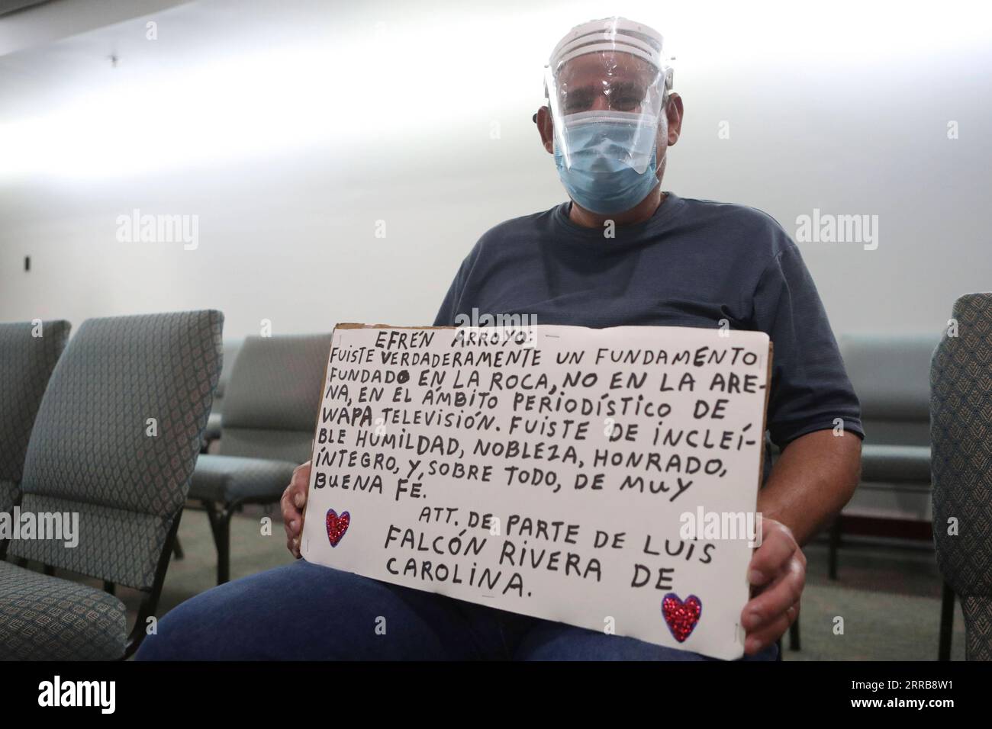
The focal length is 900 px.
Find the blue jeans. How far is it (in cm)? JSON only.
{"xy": [374, 624], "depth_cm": 98.1}
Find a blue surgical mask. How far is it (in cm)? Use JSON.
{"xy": [609, 161], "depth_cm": 118.2}
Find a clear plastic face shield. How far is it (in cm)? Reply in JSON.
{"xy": [608, 95], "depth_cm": 119.2}
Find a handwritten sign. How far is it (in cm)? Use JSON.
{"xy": [548, 471], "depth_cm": 93.4}
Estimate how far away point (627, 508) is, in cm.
89.0
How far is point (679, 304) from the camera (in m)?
1.10
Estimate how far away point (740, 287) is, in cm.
110.4
